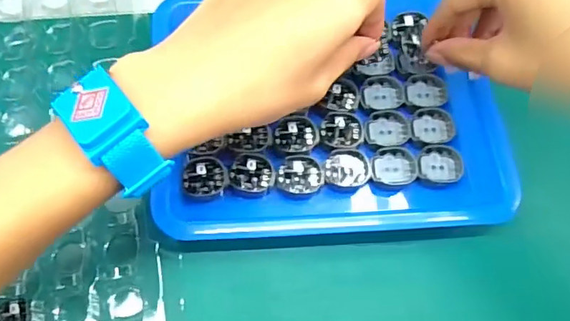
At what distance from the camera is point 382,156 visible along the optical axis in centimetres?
32.5

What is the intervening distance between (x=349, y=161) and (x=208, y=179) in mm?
90

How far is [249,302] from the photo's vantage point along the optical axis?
29.0 cm

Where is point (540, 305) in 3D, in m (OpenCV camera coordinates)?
(0.154, 0.088, 0.319)

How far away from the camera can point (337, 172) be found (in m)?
0.316

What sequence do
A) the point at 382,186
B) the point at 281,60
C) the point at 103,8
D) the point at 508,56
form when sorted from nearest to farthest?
the point at 281,60, the point at 508,56, the point at 382,186, the point at 103,8

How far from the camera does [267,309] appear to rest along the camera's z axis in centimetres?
29.1

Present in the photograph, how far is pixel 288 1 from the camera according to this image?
22.3 cm

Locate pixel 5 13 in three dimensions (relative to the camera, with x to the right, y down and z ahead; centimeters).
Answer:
(-20.2, -10.7, 34.0)

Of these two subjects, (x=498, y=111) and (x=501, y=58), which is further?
(x=498, y=111)

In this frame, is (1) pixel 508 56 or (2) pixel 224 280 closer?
(1) pixel 508 56

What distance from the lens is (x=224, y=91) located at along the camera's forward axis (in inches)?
8.49

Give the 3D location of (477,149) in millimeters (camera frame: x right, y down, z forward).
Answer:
(120, -7, 323)

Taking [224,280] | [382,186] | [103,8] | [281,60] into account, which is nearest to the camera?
[281,60]

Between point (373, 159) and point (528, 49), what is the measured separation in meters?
0.108

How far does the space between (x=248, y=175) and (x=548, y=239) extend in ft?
0.628

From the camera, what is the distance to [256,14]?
8.73 inches

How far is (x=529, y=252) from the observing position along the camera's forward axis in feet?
1.070

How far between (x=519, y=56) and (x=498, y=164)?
0.266 ft

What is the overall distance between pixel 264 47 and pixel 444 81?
0.171 m

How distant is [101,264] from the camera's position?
287mm

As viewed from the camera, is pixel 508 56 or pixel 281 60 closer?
pixel 281 60

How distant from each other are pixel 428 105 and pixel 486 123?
38mm
